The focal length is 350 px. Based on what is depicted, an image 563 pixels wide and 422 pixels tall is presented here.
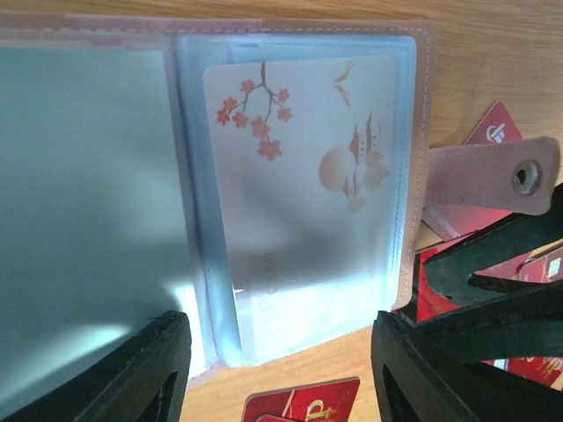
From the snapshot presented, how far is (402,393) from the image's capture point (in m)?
0.080

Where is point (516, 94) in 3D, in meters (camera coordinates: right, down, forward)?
(0.093, -0.044, 0.133)

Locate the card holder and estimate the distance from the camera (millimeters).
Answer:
(420, 177), 123 millimeters

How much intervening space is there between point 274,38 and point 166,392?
9.1 cm

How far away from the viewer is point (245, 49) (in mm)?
79

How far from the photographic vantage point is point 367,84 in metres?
0.095

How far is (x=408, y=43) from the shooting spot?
0.102 meters

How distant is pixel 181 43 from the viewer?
0.076 m

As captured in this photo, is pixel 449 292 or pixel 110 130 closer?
pixel 110 130

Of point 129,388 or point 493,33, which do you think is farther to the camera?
point 493,33

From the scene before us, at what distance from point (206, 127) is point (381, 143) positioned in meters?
0.053

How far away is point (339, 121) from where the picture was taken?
0.094m

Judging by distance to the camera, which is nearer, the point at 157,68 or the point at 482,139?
the point at 157,68

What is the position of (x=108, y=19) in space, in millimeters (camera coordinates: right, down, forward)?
(-38, -42, 76)

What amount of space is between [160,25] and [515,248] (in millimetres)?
121

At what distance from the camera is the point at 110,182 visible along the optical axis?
0.079 metres

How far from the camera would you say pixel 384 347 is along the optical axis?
92mm

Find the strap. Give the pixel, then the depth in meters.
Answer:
(493, 177), 0.105 meters

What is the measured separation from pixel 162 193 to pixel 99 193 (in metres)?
0.014
